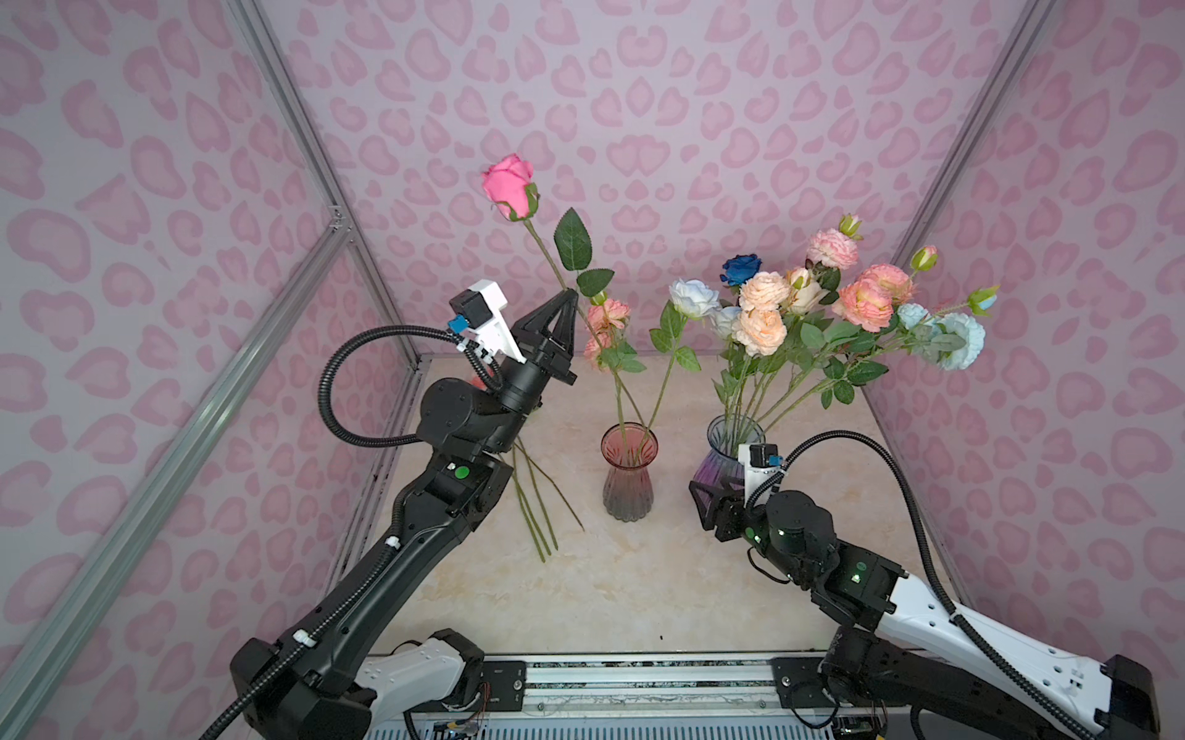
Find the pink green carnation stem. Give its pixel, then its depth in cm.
(873, 302), 60.5 cm
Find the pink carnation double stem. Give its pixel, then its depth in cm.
(828, 250), 67.6 cm
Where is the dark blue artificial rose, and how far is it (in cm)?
(737, 270), 76.1 cm
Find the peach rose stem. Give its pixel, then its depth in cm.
(760, 330), 66.6 cm
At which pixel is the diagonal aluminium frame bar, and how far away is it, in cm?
(331, 243), 88.6 cm
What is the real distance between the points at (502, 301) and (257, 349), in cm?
47.9
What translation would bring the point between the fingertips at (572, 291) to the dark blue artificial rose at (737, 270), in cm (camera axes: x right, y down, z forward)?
25.4, -8.2, 21.4
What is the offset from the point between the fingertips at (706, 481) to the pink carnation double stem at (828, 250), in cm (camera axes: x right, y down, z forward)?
16.3, -35.1, -7.1
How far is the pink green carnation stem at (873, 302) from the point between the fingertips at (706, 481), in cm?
35.2
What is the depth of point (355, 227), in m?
0.962
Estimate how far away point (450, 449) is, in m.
0.444
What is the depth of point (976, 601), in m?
0.871
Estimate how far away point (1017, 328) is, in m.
0.779
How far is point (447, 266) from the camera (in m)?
1.063
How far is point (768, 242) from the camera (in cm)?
102.3
